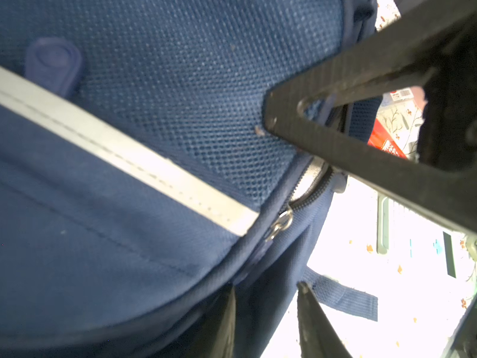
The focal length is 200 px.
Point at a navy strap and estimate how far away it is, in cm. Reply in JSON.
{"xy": [354, 302], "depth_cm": 22.0}
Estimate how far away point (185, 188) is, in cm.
6.8
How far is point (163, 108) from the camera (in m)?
0.07
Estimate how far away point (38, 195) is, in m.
0.05
